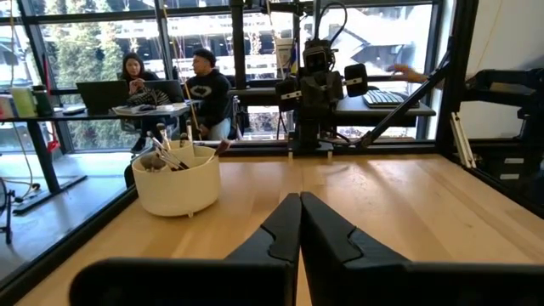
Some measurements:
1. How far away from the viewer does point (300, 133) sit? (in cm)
about 74.3 centimetres
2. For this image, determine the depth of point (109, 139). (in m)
about 3.470 metres
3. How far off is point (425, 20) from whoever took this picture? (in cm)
about 300.5 centimetres
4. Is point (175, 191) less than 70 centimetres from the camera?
yes
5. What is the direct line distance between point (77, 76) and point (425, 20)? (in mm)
about 4064 millimetres
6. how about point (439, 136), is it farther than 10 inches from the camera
yes
